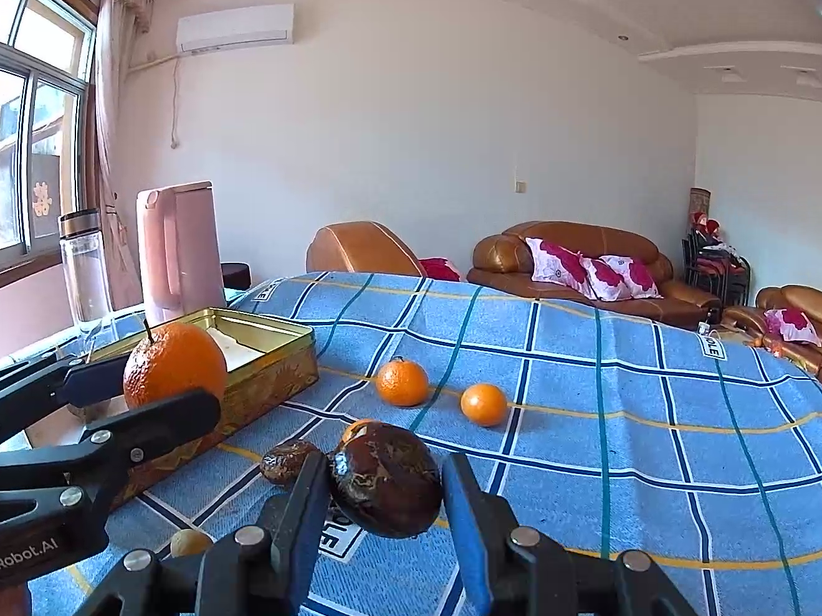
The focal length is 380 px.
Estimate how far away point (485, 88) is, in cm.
225.1
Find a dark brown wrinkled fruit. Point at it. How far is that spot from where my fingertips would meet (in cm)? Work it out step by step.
Where the fingertips would meet: pixel (386, 469), depth ≈ 12.9 cm
Dark brown wrinkled fruit: pixel (386, 487), depth ≈ 10.3 cm
Ahead = object depth - fingertip depth = 10.3 - 12.9 = -2.6 cm
Right of the fingertips ≈ 0.0 cm
Down from the fingertips ≈ -0.2 cm
Total distance = √(ahead² + right² + down²) = √((-2.6)² + 0.0² + (-0.2)²) = 2.6 cm
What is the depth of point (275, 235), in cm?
242.1
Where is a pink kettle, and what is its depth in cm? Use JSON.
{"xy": [180, 253], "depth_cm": 46.7}
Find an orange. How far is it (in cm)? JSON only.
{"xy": [174, 365], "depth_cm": 12.7}
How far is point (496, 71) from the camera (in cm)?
219.9
